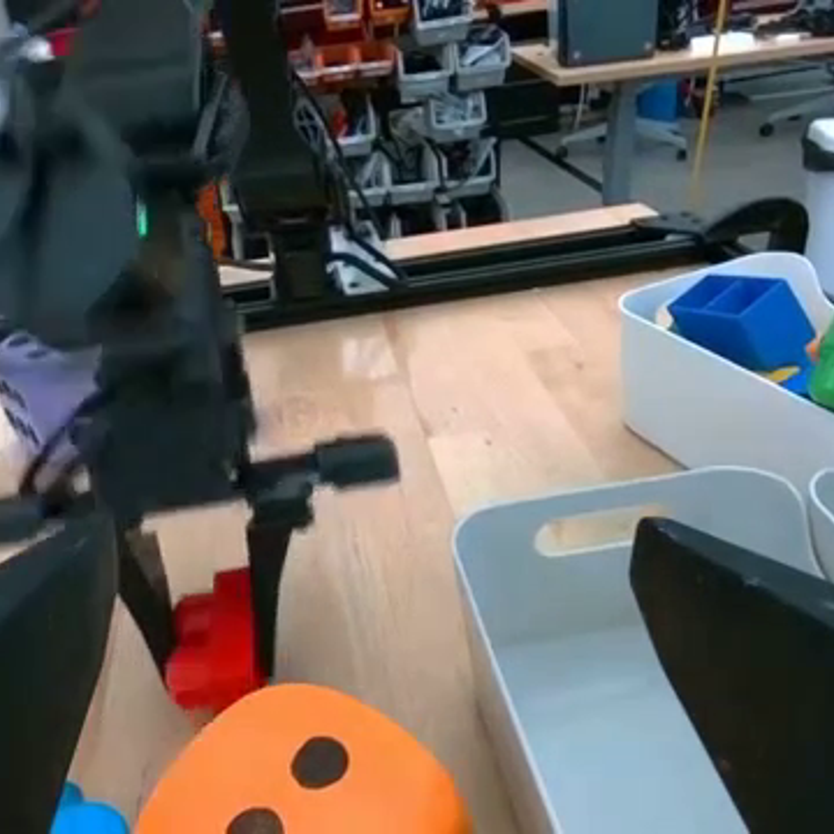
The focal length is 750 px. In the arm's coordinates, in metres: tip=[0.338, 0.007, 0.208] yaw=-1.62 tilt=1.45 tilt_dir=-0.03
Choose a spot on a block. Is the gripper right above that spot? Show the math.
Block: pixel (735, 313)
Going straight down, the gripper lands: below the picture
Error right in the picture ≈ 0.221 m
Error up in the picture ≈ 0.328 m
Picture right, in the arm's axes = (cos(yaw), sin(yaw)) = (cos(-1.62), sin(-1.62)) = (-0.049, -0.999)
Picture up, in the arm's axes = (-sin(yaw), cos(yaw)) = (0.999, -0.049)
Move = error right × picture right + error up × picture up = 0.221 × (-0.049, -0.999) + 0.328 × (0.999, -0.049) = (0.317, -0.237) m
Target = tip + move = (0.338, 0.007) + (0.317, -0.237) = (0.655, -0.230) m
Length of the move = √(0.317² + (-0.237)²) = 0.396 m
Lined up (within 0.02 m)? 0.396 ≥ 0.02, so no
